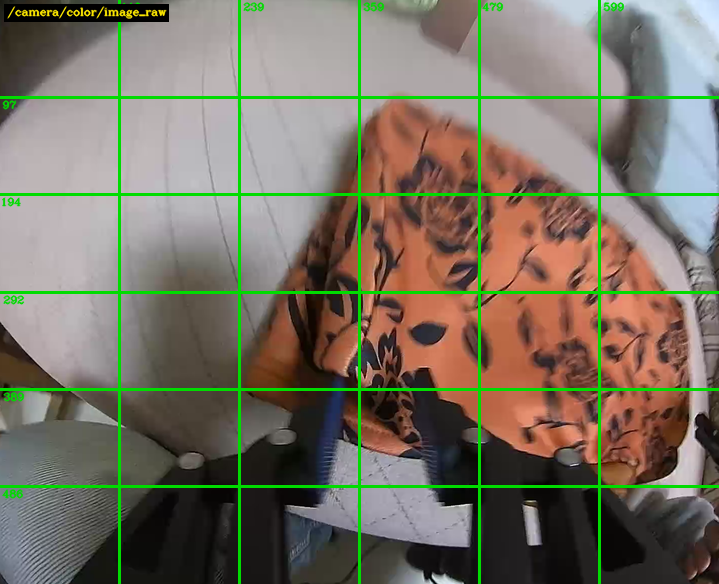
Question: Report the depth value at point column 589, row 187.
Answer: 0.365 m.

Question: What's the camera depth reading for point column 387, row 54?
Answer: 0.325 m.

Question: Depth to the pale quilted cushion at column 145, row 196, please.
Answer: 0.182 m.

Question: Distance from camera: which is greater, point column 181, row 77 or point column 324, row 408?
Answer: Point column 181, row 77.

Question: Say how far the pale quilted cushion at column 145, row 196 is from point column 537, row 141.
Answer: 0.469 m.

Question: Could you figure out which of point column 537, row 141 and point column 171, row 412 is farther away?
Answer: Point column 537, row 141.

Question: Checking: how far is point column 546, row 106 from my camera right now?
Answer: 0.434 m.

